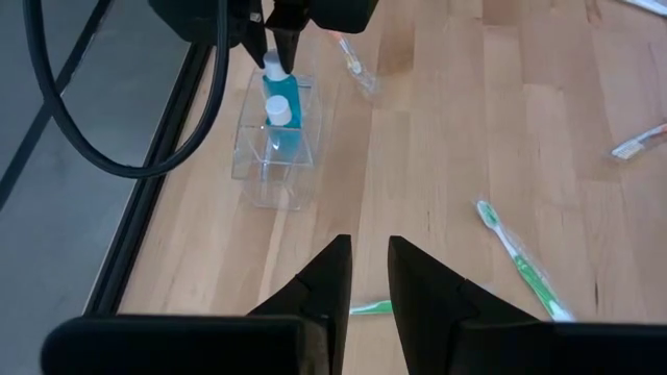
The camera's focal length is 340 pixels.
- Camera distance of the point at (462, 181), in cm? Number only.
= 38.2
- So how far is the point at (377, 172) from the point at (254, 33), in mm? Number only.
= 194
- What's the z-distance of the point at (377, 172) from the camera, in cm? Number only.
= 39.3
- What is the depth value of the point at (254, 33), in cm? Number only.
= 29.1
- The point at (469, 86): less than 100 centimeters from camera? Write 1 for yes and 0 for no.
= 1
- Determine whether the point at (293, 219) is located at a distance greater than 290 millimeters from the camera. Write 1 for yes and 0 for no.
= 1
